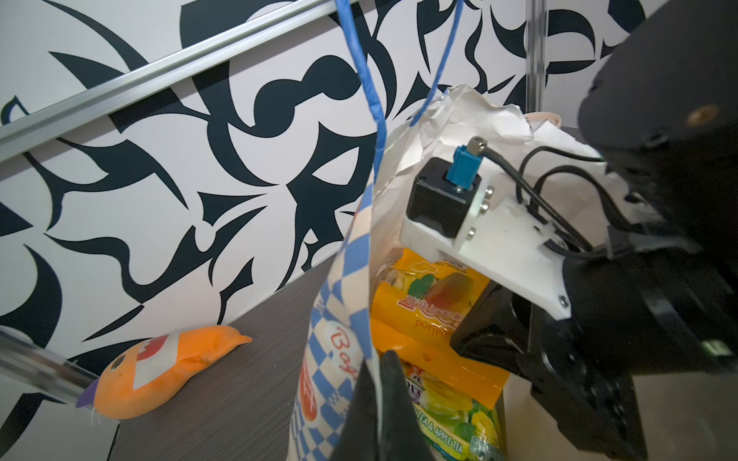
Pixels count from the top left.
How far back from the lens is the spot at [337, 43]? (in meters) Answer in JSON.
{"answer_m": 0.477}

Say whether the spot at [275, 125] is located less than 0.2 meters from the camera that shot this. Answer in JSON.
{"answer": false}

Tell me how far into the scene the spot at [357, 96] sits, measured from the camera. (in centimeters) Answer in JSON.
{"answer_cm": 53.1}

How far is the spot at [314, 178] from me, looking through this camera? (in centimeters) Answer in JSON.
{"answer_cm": 55.1}

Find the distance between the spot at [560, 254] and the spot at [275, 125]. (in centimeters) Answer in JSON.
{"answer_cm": 48.2}

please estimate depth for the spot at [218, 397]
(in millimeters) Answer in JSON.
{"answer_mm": 420}

